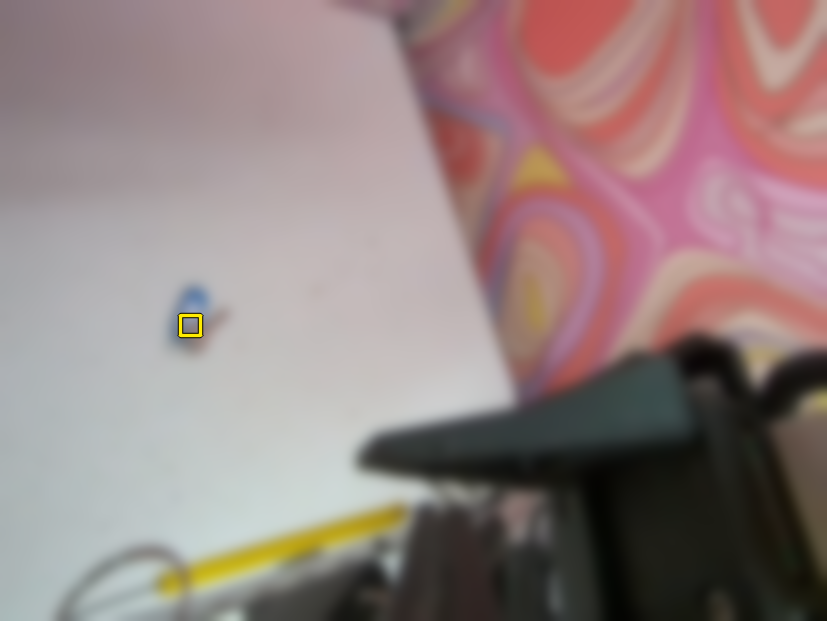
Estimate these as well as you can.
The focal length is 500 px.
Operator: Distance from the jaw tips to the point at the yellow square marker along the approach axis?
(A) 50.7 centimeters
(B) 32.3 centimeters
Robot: (B) 32.3 centimeters
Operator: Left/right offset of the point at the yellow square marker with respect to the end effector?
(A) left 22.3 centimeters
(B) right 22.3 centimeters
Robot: (A) left 22.3 centimeters
